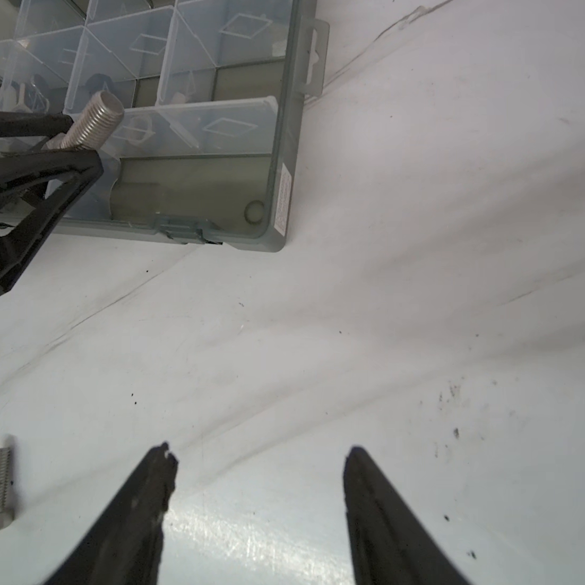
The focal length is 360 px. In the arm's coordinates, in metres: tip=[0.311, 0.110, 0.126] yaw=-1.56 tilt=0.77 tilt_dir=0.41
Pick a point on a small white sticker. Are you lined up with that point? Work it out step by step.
Small white sticker: pixel (283, 184)
Spot straight below the gripper: (323, 405)
Error right in the picture ≈ -0.010 m
Error up in the picture ≈ 0.111 m
Picture right, in the arm's axes = (cos(yaw), sin(yaw)) = (cos(-1.56), sin(-1.56)) = (0.011, -1.000)
Picture up, in the arm's axes = (-sin(yaw), cos(yaw)) = (1.000, 0.011)
Move = error right × picture right + error up × picture up = -0.010 × (0.011, -1.000) + 0.111 × (1.000, 0.011) = (0.111, 0.011) m
Target = tip + move = (0.311, 0.110) + (0.111, 0.011) = (0.422, 0.121) m
Length of the move = √(0.111² + 0.011²) = 0.112 m
Lined up (within 0.02 m)? 0.112 ≥ 0.02, so no
